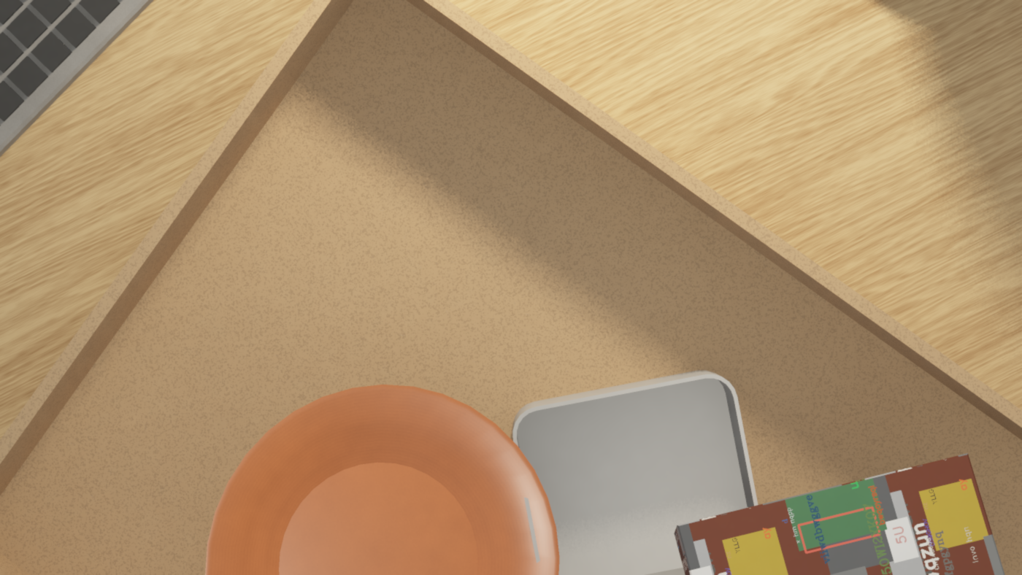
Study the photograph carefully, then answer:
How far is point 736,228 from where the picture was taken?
3.714 ft

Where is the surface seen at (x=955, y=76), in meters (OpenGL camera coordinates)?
(0.250, 0.118, -1.178)

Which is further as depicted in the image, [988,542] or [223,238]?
[223,238]

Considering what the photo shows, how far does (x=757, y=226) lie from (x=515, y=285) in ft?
0.490

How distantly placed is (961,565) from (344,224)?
0.384m

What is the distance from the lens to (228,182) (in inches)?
46.26

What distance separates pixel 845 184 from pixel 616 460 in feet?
0.661

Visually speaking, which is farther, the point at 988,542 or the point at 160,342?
the point at 160,342

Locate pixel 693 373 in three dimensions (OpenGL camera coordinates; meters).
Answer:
(0.101, -0.047, -1.157)

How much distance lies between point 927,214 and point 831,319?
8.0 centimetres

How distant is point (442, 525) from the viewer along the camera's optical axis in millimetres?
1128

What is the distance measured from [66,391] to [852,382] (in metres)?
0.436

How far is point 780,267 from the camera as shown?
1.172m

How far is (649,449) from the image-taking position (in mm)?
1173

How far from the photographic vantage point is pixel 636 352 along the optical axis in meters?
1.176

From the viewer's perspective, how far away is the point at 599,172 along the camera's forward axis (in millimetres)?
1175

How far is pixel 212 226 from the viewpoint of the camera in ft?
3.855

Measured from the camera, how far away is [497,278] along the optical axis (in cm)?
117.5

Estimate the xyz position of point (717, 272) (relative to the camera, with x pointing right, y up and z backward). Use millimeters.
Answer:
(116, 8, -1175)

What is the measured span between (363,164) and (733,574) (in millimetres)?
307
